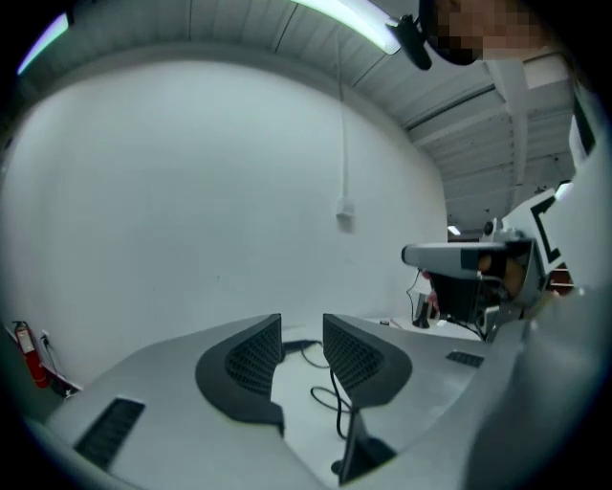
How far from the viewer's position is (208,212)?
45.4 centimetres

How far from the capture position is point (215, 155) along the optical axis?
1.500ft

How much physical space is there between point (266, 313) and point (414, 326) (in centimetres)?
72.4

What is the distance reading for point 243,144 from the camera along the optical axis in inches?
19.72

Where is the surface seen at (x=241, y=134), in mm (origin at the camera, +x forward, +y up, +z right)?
(496, 468, -272)

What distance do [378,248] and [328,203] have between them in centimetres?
41.2

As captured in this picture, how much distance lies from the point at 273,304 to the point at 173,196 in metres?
0.56

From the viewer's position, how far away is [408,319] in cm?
67.0

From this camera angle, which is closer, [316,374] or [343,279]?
[316,374]

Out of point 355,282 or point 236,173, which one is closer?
point 236,173

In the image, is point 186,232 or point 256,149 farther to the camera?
point 256,149

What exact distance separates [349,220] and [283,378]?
0.69 m

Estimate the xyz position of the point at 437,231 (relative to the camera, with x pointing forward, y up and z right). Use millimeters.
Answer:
(1279, 152, 1470)

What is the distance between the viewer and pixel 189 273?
0.42m

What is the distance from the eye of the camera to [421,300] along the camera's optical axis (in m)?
0.63

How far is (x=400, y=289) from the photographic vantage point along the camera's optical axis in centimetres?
91.6

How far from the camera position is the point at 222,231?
1.558ft
